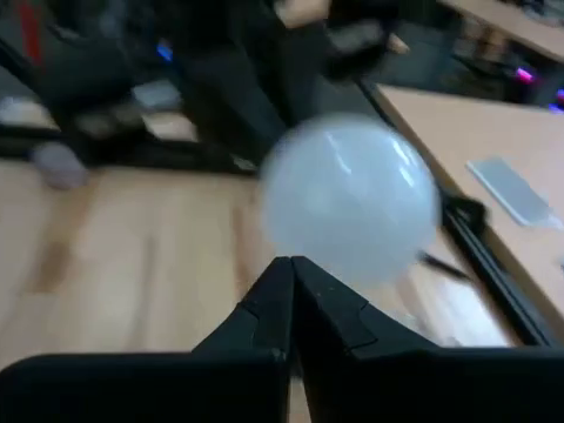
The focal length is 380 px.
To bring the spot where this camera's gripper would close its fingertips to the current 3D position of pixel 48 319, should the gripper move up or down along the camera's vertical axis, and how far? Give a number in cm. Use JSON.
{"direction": "down", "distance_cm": 8.5}

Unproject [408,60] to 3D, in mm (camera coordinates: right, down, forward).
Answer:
(1147, -1376, 3516)

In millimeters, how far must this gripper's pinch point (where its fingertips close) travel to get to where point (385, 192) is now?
35

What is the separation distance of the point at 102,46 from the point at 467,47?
13.455ft

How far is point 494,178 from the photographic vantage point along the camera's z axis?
713mm

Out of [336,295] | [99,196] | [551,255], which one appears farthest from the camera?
[551,255]

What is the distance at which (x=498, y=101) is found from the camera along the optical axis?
3.25m

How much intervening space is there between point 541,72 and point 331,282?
9.812 feet

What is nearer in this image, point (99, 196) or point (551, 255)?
point (99, 196)

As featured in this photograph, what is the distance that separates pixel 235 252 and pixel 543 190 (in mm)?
616

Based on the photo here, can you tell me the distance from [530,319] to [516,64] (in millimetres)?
3643

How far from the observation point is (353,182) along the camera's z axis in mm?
116

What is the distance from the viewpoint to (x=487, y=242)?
605 mm

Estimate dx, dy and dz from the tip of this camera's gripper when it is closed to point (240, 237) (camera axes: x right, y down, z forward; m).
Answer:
(-0.059, 0.016, 0.380)

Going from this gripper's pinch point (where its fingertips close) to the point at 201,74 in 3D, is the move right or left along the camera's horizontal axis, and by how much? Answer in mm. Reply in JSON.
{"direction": "left", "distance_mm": 41}

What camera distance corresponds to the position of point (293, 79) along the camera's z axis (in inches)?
6.68

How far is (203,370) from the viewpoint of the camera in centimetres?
3.4

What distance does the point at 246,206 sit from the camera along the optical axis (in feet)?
1.77

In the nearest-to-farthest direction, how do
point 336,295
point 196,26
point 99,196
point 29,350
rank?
point 336,295
point 196,26
point 29,350
point 99,196

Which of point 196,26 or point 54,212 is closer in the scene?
point 196,26

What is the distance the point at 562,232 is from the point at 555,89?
2.26 m

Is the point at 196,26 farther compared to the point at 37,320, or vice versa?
the point at 37,320

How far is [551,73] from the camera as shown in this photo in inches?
91.66

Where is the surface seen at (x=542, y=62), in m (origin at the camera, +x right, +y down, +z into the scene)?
(1.632, -0.934, 2.449)

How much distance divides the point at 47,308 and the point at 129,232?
0.416ft

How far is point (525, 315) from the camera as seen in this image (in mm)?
469

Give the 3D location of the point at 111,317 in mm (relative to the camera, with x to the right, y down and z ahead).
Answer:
(-168, 105, 369)
